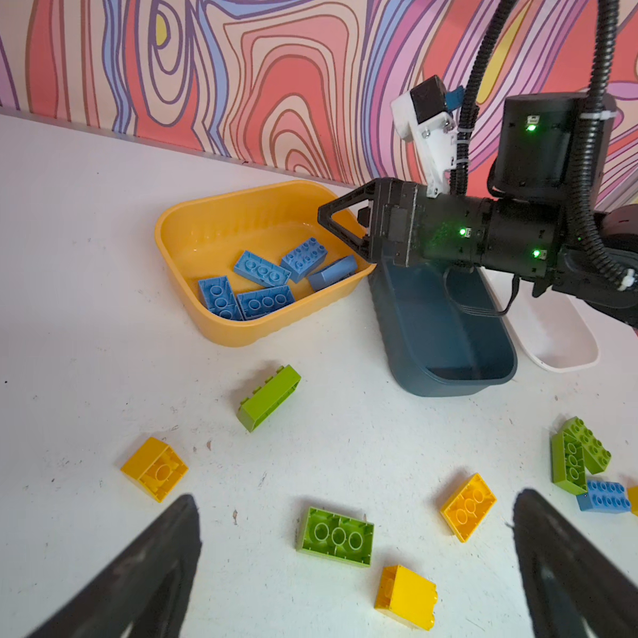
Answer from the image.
**Is the green brick seen at x=336, y=536 within a radius of 34 cm around the gripper fingertips?**
Yes.

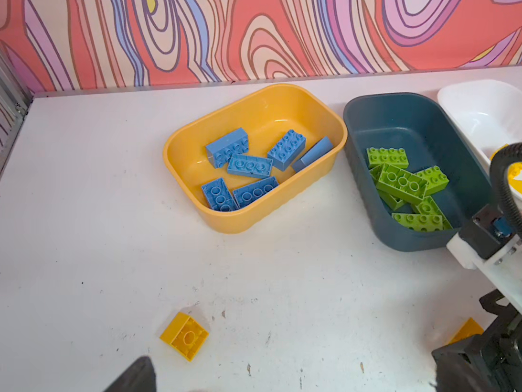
**Is the square yellow brick within a radius of 15 cm around the gripper fingertips?**
No.

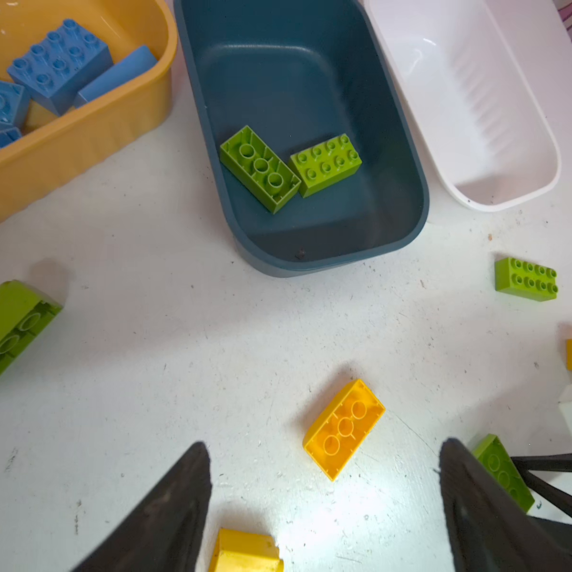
**Is the white tub seen at x=479, y=98 within a radius of 90 cm around the gripper fingertips?**
Yes.

